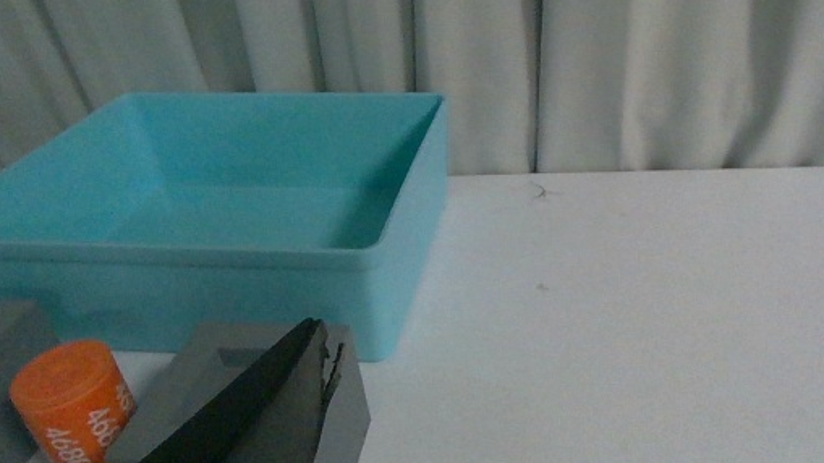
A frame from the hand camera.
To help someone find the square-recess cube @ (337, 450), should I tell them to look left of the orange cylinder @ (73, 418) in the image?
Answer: No.
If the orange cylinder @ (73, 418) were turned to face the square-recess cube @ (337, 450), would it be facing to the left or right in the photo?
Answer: Right.
